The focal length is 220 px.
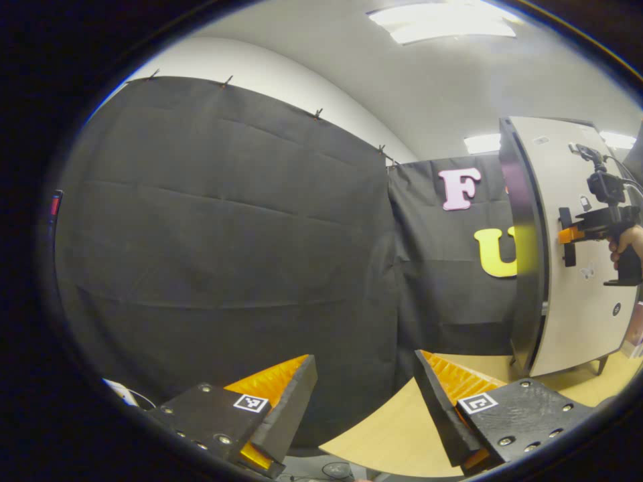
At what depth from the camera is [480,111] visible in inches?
87.83

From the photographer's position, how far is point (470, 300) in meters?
1.010

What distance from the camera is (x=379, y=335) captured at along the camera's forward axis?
1.146m

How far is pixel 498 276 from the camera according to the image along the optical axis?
3.145 ft

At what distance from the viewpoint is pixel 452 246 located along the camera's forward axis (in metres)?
1.247

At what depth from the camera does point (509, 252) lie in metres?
0.984

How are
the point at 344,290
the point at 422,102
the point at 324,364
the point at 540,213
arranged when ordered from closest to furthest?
the point at 540,213 → the point at 324,364 → the point at 344,290 → the point at 422,102

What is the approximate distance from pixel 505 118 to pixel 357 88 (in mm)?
3164

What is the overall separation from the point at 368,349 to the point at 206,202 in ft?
3.800

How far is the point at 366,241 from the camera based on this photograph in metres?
1.340

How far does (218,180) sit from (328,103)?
2431 millimetres

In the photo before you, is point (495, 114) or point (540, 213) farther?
point (495, 114)

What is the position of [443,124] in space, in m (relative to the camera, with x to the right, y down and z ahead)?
(2.158, -2.524, 2.968)

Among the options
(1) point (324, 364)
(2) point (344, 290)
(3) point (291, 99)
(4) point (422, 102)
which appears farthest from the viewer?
(4) point (422, 102)

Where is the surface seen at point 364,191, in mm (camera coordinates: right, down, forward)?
(294, -405, 1462)

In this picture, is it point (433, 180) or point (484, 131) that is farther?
point (484, 131)

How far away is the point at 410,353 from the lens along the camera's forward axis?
113.4 cm

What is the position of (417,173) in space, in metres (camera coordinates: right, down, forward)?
(0.808, -0.678, 1.628)

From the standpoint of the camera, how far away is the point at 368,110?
3.138 metres

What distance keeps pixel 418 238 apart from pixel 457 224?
12.23 inches

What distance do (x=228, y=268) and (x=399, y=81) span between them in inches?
139.63

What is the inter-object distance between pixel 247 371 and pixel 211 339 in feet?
0.675
